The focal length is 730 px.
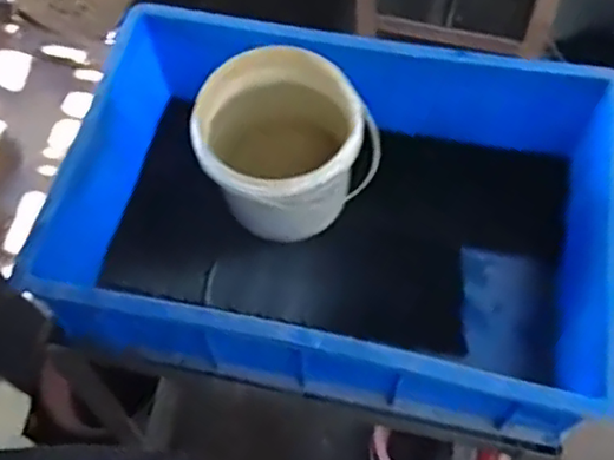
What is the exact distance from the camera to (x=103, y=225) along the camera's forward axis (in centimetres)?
76.7

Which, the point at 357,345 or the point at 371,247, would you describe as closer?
the point at 357,345

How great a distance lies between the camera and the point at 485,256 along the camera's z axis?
0.78 metres

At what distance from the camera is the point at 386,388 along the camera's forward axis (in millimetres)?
689

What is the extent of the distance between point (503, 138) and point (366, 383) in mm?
315

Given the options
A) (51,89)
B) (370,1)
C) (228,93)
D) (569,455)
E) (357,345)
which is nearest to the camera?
(357,345)

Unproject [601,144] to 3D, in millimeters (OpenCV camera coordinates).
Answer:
(288, -84, 705)

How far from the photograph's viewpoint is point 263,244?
2.572 ft

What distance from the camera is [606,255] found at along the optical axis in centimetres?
62.7

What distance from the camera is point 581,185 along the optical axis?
75.7 centimetres

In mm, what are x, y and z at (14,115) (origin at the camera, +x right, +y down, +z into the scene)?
(-651, -257, 1626)

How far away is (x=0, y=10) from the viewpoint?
1.75 meters

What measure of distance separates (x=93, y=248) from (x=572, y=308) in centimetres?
48.0

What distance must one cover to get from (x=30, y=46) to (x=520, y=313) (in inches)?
54.52

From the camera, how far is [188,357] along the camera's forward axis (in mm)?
704

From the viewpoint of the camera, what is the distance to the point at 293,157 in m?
0.82

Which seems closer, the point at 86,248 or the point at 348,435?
the point at 86,248

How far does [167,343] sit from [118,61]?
0.29 meters

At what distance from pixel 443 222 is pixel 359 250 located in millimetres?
103

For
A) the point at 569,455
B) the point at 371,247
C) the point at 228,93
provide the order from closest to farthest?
the point at 228,93, the point at 371,247, the point at 569,455

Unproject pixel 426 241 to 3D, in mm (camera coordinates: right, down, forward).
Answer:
(134, 13, 807)

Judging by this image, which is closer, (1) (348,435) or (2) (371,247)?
(2) (371,247)

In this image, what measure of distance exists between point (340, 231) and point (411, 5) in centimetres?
126.5
